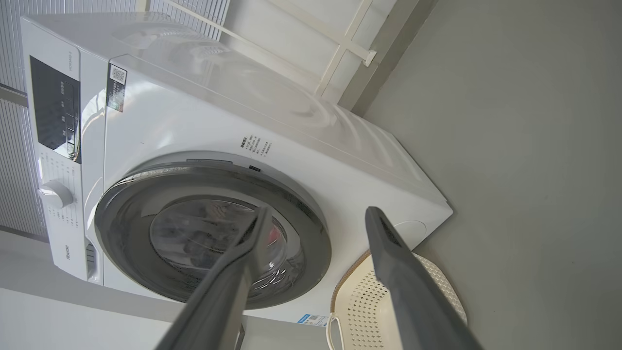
Prompt: How far is the spot at (449,255) beyond the spot at (189,71) as seen from the camera?
Response: About 13.6 centimeters

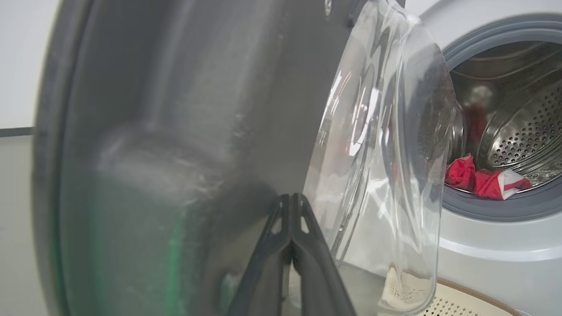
Prompt: How far is the spot at (517,219) beyond the spot at (516,37) as seen from the camera?
Response: About 7.3 centimeters

